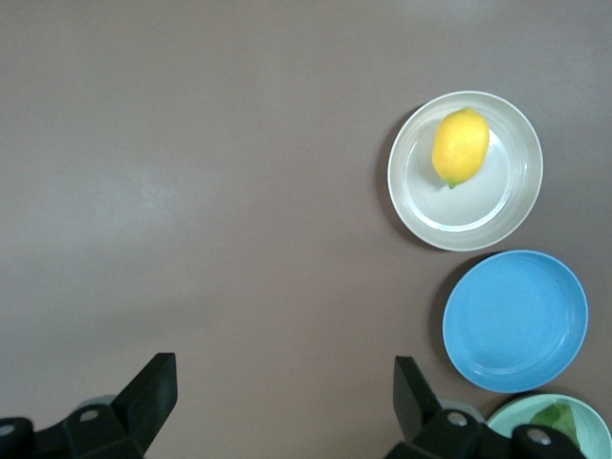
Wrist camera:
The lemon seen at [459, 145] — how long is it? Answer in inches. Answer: 3.4 in
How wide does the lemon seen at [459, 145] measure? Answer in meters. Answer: 0.060 m
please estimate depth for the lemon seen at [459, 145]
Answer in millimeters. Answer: 416 mm
